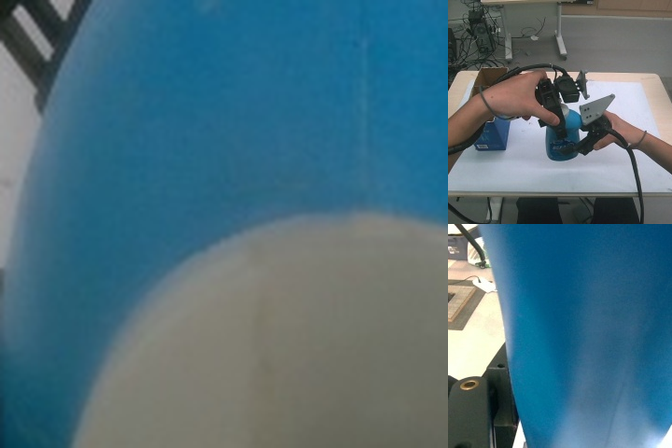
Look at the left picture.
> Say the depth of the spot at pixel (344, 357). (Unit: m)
Depth: 0.056 m.
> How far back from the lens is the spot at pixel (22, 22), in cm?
14.1 cm or so.
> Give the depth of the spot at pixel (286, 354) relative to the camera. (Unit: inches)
2.2 in or so.
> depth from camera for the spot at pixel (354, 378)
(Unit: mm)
That's 56 mm.
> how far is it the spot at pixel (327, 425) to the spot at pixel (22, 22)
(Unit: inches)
~4.4 in
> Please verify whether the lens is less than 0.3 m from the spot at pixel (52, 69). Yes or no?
Yes.
